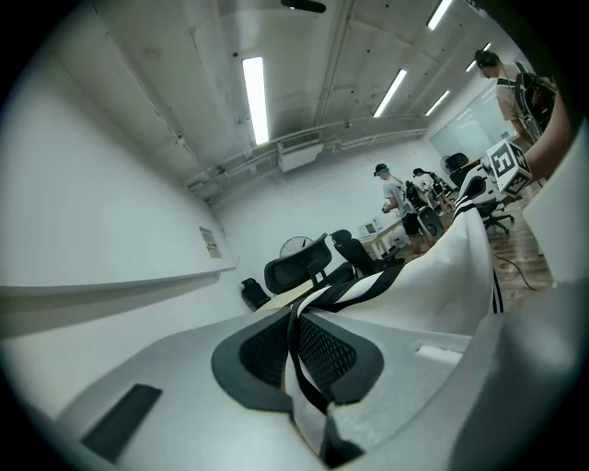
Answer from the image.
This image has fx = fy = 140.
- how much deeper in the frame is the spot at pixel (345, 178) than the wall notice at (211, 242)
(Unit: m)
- Compared with the wall notice at (211, 242), the spot at pixel (345, 178) is farther from the lens by 1.31 metres.
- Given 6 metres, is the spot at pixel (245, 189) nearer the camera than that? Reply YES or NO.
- YES
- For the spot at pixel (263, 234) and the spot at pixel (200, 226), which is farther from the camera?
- Checking the spot at pixel (263, 234) against the spot at pixel (200, 226), the farther from the camera turns out to be the spot at pixel (263, 234).
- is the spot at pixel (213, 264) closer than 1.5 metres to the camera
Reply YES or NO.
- NO
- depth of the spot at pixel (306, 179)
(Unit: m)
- The camera sees the spot at pixel (306, 179) at a depth of 3.34 metres.
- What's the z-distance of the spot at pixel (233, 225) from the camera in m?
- The estimated depth of the spot at pixel (233, 225) from the camera is 2.96 metres.
